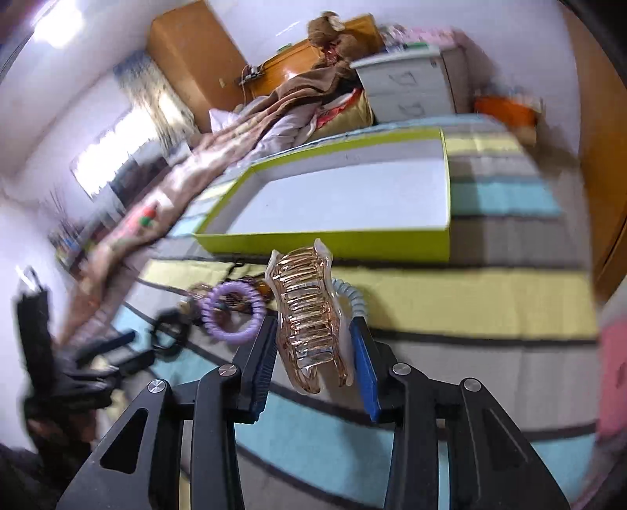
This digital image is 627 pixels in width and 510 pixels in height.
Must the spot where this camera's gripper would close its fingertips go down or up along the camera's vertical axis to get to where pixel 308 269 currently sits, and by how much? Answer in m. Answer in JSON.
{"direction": "up", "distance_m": 0.033}

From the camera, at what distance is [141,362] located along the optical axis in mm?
160

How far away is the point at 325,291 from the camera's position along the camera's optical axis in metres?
0.116

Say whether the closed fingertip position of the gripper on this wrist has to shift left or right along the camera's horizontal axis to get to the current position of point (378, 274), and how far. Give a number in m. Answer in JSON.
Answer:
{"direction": "right", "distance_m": 0.045}

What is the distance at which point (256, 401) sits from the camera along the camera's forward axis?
0.227 feet

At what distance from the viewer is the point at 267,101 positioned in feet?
3.775

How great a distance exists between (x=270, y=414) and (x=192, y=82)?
8.190 feet

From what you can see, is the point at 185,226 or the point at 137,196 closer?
the point at 185,226

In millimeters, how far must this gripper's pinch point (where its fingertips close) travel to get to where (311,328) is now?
22

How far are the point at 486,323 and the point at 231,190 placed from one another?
0.334m

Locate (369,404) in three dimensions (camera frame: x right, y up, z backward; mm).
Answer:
(20, -48, -71)

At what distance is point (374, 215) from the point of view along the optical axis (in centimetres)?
20.1

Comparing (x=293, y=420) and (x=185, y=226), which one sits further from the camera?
(x=185, y=226)

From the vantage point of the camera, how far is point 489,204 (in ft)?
0.502

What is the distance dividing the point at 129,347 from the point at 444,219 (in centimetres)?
38.9

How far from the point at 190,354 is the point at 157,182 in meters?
1.950

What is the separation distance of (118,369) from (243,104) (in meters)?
2.343

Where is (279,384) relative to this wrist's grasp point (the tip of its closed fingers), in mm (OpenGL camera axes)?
(-22, -42, -13)

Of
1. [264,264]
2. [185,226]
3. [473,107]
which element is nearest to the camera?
[264,264]

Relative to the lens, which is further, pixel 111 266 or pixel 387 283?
pixel 111 266

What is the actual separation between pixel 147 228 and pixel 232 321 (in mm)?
827

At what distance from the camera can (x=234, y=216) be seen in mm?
320

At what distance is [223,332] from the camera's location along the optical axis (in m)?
0.177

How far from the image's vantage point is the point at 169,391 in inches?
2.57

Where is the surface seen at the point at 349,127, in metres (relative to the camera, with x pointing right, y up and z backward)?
(0.158, 0.566, -0.885)

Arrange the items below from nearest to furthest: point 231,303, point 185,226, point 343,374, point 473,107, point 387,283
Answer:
point 343,374 → point 387,283 → point 231,303 → point 185,226 → point 473,107

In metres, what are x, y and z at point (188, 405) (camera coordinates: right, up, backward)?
(-0.042, -0.048, -0.064)
